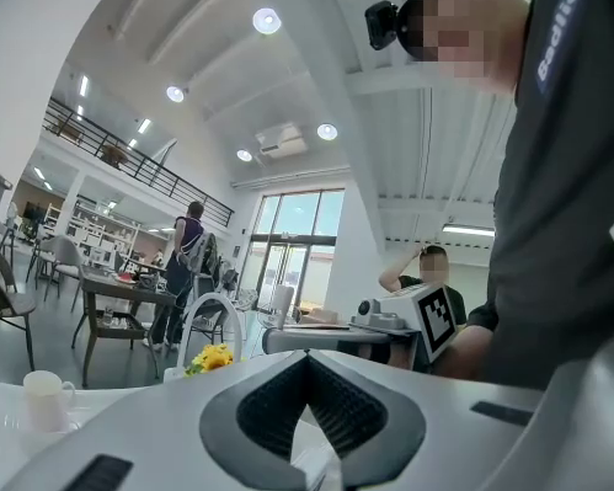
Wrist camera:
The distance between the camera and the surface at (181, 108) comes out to 449 cm.
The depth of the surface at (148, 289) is 100 cm.
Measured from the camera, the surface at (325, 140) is 516 cm away.
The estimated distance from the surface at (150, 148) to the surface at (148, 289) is 739 cm.
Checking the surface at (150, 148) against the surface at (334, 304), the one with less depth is the surface at (334, 304).
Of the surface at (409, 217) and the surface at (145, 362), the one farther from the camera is the surface at (409, 217).
